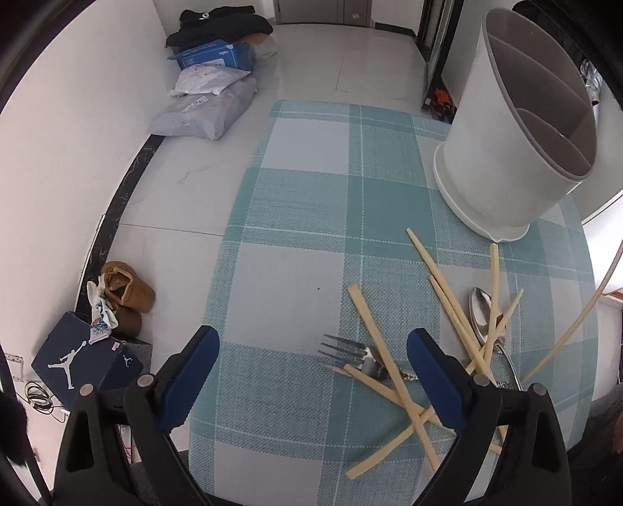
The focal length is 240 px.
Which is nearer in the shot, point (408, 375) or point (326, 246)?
point (408, 375)

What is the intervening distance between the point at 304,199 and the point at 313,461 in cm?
18.8

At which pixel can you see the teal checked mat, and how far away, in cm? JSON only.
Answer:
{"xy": [303, 218], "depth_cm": 17.4}

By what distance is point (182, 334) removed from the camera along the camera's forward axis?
0.570 metres

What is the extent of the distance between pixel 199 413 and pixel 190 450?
0.035 m

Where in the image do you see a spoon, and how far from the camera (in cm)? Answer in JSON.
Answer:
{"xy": [481, 311], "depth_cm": 14.2}

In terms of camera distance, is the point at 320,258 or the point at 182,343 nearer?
the point at 320,258

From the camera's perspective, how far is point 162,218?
0.685 meters

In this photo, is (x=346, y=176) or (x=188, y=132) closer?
(x=346, y=176)

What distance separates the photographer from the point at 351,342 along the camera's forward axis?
0.145m

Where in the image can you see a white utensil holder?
(518, 129)

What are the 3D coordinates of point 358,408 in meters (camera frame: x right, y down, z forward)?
(0.030, 0.090, 0.130)

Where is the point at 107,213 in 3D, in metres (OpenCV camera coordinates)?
(-0.743, -0.190, 0.625)

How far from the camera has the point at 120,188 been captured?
664 mm

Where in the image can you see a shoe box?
(77, 362)

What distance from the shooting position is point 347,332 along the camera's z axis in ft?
0.483

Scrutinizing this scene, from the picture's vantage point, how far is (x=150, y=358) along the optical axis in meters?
0.542

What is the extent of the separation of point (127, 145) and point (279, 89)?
2.322 feet

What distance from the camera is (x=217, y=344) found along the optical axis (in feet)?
0.321

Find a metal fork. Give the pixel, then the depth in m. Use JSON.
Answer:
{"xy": [351, 354], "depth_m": 0.142}

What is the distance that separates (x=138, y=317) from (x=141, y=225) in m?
0.329

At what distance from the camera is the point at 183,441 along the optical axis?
0.440 m
